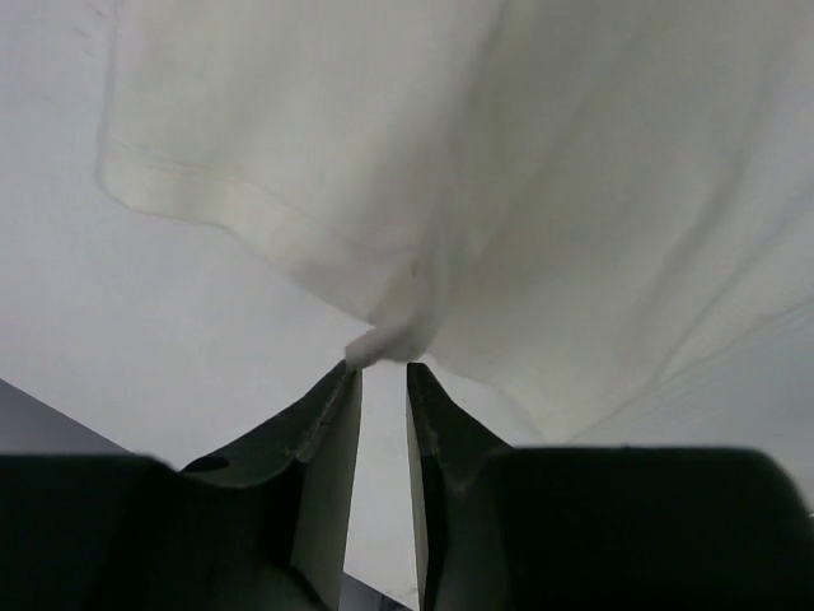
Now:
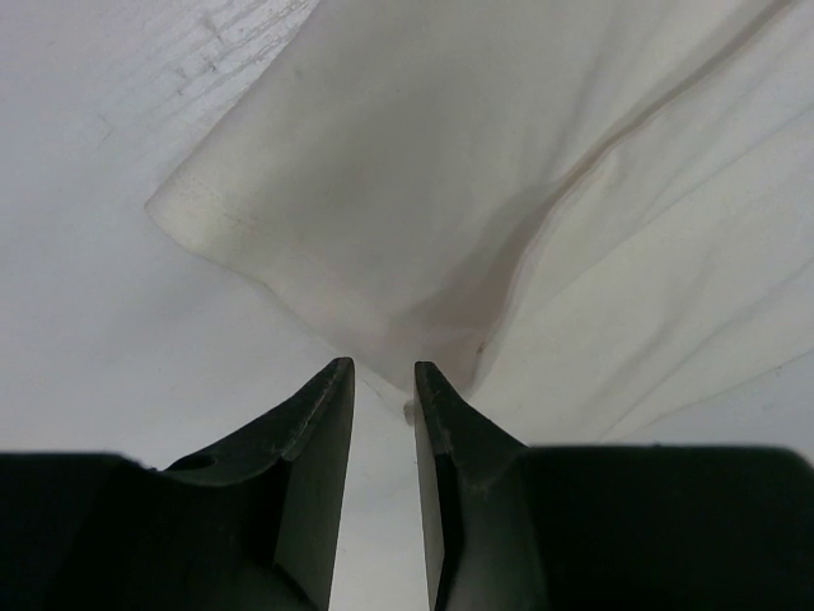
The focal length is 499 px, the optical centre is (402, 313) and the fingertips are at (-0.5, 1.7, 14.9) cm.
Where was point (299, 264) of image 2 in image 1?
[245, 199]
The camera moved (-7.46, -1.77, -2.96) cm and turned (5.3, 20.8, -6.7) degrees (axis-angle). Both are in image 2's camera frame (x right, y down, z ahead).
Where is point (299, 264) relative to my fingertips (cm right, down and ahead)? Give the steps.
Same point in image 1: (245, 199)
Lens distortion: small
With the camera's turn undone = (245, 199) rotated by (-5.3, -20.8, 6.7) degrees = (31, 196)
Shift in x = 31 - 299 = -268 px
Pixels from centre = 31 - 402 = -371 px
Depth = (focal length · move right - pixels from centre · move ahead) / shift = (499 · (-7.46) - (-371) · (-2.96)) / (-268) = (-3722.54 - 1098.16) / (-268) = -4820.7 / (-268) = 18.0 cm
Right of the camera = (x - centre x) · depth / focal length = (299 - 402) · 18.0 / 499 = -3.7 cm
Down from the camera = (y - centre y) · depth / focal length = (264 - 313) · 18.0 / 499 = -1.8 cm
Offset = (right, down, depth) - fingertips = (-3.7, -1.8, 18.0) - (-0.5, 1.7, 14.9) = (-3.2, -3.5, 3.1) cm
Between the fingers? no
